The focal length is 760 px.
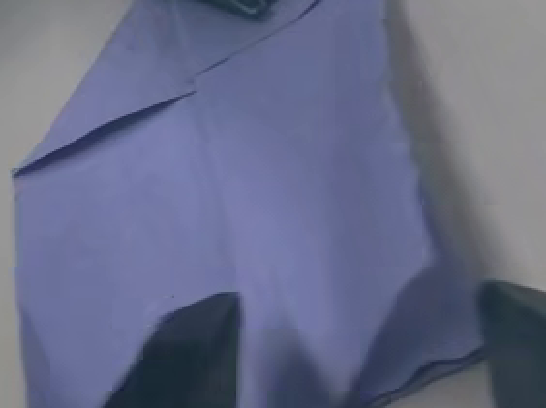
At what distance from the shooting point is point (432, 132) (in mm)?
120

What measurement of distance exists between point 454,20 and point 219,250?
2.17 inches

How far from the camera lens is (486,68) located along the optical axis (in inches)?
4.76

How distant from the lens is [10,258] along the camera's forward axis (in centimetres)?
14.7

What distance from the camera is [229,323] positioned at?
3.54 inches

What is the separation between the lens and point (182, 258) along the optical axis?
127mm

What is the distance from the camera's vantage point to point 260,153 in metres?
0.126

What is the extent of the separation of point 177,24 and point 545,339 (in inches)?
4.07

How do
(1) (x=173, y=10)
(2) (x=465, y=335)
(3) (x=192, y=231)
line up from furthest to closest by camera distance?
(1) (x=173, y=10) → (3) (x=192, y=231) → (2) (x=465, y=335)

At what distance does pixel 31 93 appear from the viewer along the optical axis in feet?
0.545

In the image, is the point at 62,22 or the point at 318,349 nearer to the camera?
the point at 318,349

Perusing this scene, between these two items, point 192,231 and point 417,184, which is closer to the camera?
point 417,184

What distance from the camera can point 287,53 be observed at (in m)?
0.135

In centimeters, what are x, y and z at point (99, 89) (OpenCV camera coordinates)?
(-3.5, -2.3, 15.6)

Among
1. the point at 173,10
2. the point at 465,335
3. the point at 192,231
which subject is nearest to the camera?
the point at 465,335

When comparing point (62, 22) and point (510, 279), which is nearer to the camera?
point (510, 279)

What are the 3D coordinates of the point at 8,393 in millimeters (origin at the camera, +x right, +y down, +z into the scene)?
(-46, 33, 132)

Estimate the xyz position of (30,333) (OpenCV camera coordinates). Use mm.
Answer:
(-44, 23, 136)

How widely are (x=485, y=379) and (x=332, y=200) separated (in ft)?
0.110

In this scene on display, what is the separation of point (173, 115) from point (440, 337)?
6.9cm

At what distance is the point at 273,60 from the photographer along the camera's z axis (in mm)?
135
